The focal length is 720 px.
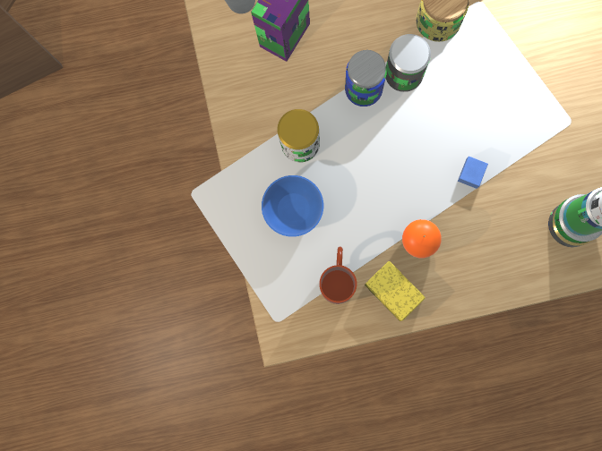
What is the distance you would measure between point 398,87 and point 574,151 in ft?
1.164

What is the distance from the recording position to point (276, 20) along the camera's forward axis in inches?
48.88

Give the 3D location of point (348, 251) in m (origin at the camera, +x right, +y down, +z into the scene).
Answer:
(0.090, 0.049, 1.344)

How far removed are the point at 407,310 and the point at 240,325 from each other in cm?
77.2

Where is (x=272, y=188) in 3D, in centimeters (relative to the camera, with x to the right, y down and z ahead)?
(-5.2, -6.9, 133.2)

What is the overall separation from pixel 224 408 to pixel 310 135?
96.3 centimetres

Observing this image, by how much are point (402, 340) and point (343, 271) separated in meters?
0.677

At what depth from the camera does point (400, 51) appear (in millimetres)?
1278

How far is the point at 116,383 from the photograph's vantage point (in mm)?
1959

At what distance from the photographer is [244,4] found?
136.7 cm

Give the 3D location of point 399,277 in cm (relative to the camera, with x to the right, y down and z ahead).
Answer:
(17.8, 9.5, 129.9)

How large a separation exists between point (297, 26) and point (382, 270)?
47.8 centimetres

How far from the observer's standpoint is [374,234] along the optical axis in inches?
53.01

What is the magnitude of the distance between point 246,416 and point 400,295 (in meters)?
0.814

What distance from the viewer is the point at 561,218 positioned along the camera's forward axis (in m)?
1.269

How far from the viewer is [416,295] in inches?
50.94

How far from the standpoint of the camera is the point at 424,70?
1.289m

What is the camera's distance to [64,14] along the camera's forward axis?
210.7 centimetres
